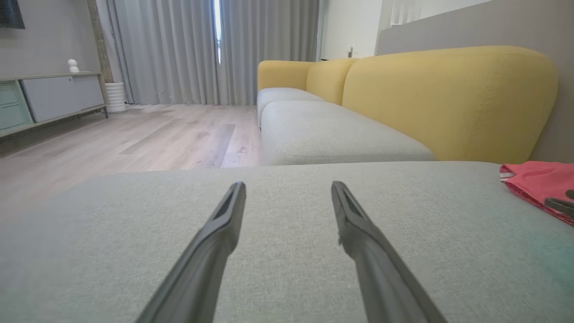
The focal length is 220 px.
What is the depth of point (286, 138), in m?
0.757
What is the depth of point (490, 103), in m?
0.631
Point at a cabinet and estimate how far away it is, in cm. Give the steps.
Position in the image: (50, 97)
Edges: (59, 76), (68, 115)
Apparent size = √((68 - 59)² + (115 - 76)²) = 40 px
Actual size ≈ 31.8 cm
Distance = focal length × actual size / apparent size = 220 × 31.8 / 40 = 174.9 cm
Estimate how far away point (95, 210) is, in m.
0.299
